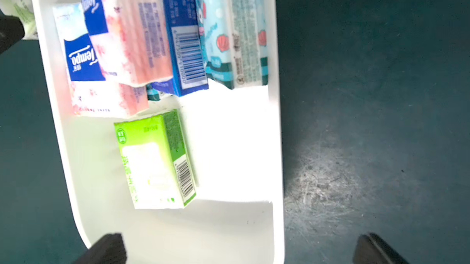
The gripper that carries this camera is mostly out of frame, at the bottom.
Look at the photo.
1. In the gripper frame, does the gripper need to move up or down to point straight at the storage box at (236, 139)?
Go down.
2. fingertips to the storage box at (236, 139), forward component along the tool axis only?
12.5 cm ahead.
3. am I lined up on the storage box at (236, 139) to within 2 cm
No
